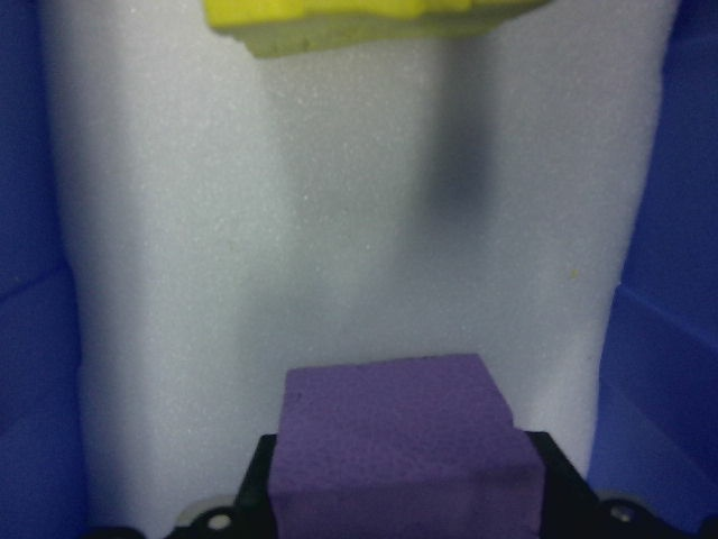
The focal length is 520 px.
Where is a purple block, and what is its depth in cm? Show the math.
Location: (402, 448)
Opposite edges: (277, 446), (532, 446)
Apparent size = 532 − 277 = 255 px
True size ≈ 6.3 cm
Distance = focal length × true size / apparent size = 520 × 6.3 / 255 = 12.8 cm
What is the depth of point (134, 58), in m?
0.145
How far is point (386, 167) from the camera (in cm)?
15.5
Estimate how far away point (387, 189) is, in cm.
15.7
